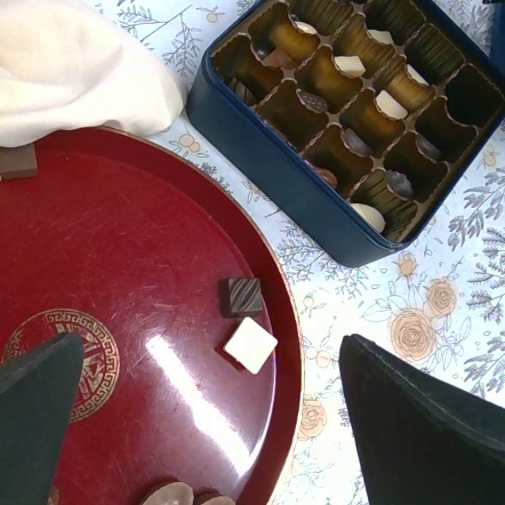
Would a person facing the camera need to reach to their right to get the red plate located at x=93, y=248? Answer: yes
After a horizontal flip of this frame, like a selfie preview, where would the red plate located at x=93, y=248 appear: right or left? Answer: right
